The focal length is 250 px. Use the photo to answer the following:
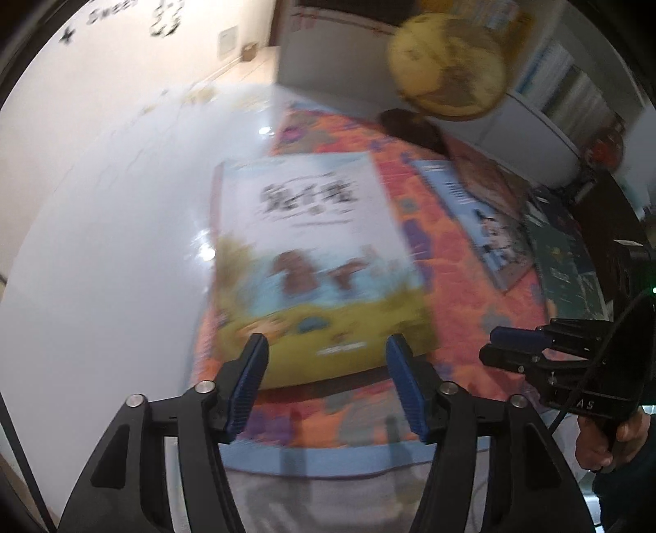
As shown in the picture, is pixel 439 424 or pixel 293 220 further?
pixel 293 220

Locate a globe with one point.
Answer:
(446, 66)

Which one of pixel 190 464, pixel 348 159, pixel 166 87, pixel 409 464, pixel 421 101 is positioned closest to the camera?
pixel 190 464

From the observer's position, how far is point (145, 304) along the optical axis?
17.1 cm

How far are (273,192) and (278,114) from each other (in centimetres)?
21.6

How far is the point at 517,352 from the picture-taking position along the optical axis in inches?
5.37

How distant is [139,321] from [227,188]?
14.6 cm

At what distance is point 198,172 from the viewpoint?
250 millimetres

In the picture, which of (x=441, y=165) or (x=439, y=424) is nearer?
(x=439, y=424)

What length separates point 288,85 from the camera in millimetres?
416

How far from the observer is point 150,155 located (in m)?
0.255

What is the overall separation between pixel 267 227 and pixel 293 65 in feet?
1.359

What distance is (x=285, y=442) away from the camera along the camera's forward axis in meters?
0.145

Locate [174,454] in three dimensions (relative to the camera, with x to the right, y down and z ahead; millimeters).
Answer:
(-108, 131, 121)

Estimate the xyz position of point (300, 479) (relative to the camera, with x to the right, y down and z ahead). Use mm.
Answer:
(-17, 145, 133)

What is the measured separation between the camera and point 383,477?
14.1 centimetres

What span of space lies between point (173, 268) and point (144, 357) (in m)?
0.080

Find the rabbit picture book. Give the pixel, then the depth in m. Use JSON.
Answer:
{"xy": [311, 262], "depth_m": 0.198}

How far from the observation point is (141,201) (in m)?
0.218
